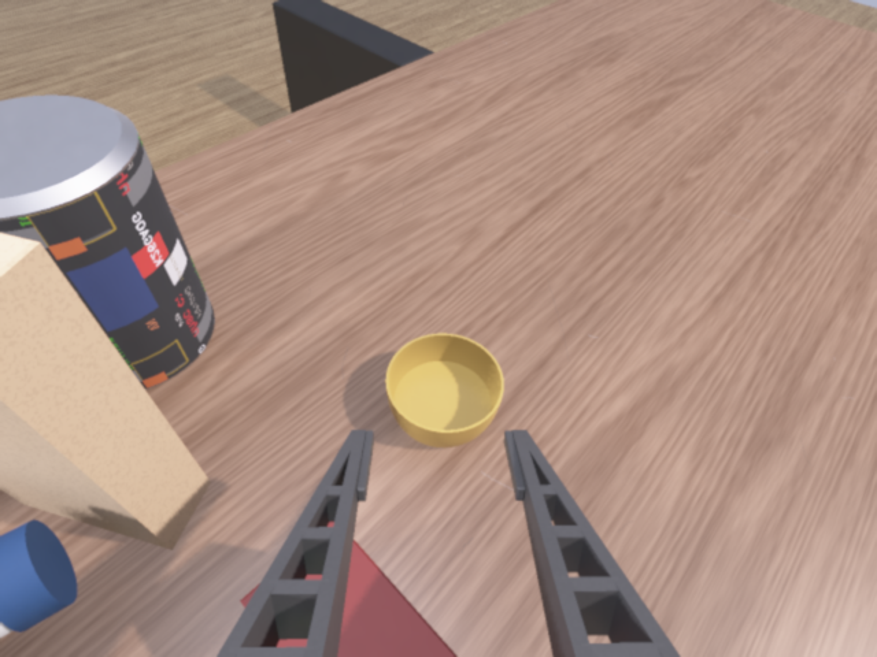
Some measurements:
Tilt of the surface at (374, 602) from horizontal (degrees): 0°
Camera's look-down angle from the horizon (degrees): 51°
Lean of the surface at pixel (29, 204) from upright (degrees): 44°
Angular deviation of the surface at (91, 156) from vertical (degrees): 90°
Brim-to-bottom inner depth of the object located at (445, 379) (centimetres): 2 cm
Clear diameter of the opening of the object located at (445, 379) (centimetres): 5 cm
